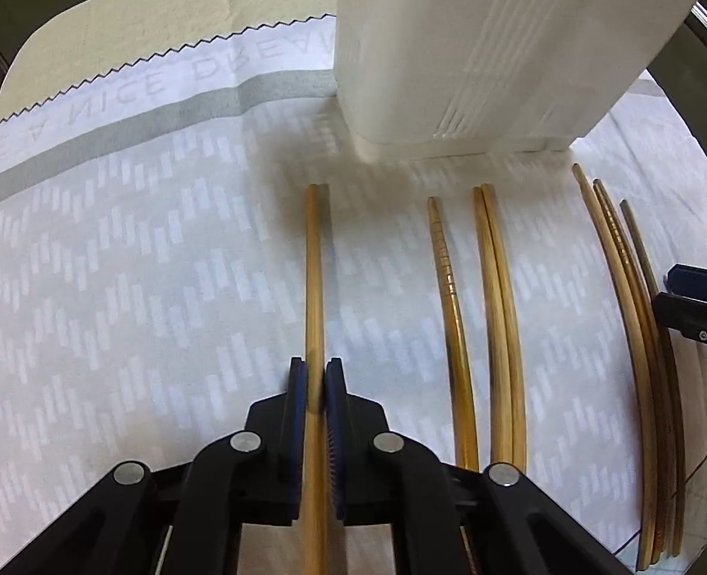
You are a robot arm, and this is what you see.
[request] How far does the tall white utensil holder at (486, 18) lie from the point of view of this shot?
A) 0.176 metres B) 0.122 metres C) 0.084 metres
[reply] C
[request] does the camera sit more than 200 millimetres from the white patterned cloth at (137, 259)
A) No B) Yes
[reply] A
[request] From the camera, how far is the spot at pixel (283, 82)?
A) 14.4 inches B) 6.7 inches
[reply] B
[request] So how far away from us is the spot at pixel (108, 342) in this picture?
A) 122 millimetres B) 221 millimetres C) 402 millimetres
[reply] A
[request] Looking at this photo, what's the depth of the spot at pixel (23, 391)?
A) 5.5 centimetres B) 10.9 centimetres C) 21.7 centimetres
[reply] B
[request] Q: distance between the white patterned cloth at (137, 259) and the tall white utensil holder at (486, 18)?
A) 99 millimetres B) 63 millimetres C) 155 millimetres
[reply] C
